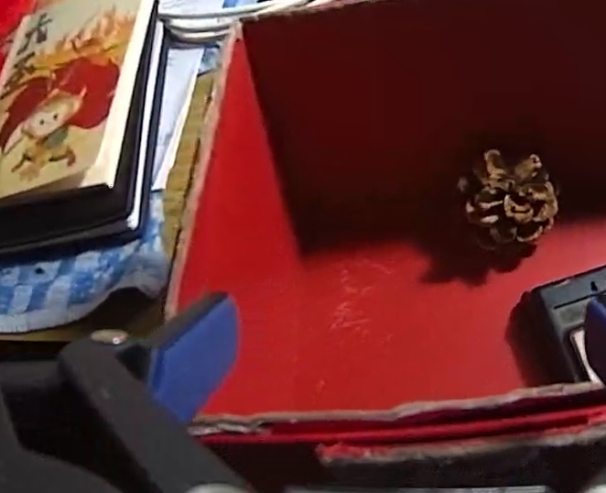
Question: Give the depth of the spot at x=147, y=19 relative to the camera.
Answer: 48.5 centimetres

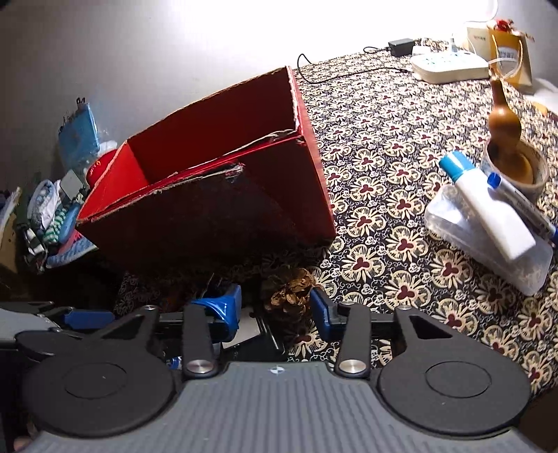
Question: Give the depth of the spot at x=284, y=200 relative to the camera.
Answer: 21.2 centimetres

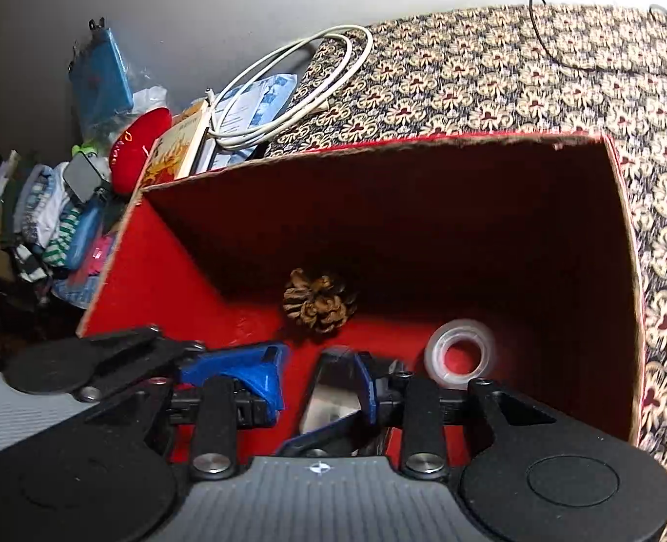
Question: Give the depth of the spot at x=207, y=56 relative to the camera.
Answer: 55.8 centimetres

